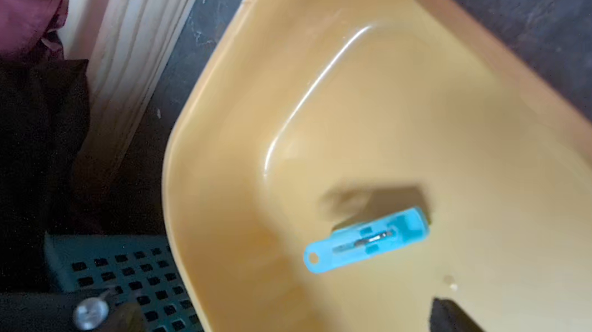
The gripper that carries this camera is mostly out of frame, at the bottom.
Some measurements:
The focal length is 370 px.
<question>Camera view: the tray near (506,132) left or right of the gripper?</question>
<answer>right</answer>
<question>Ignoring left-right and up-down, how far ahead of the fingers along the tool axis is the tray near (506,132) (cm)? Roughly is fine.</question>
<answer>6</answer>
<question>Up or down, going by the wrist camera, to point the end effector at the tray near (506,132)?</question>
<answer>up</answer>
